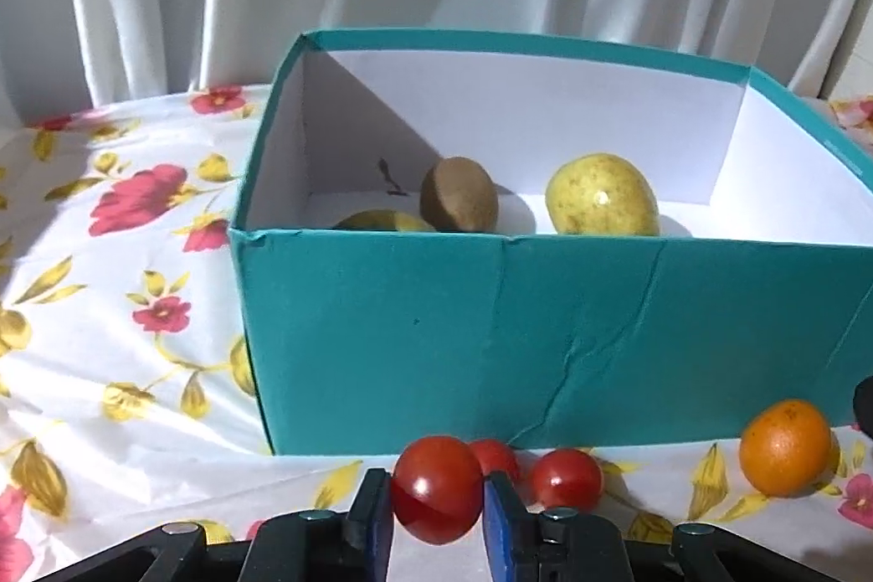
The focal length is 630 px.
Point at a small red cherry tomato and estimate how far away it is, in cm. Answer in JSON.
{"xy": [567, 479], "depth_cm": 21.8}
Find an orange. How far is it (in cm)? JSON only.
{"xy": [787, 449], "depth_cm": 21.5}
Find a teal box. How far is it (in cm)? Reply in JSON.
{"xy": [791, 271], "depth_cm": 18.7}
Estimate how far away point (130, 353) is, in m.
0.28
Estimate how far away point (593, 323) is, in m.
0.20
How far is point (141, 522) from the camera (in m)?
0.21
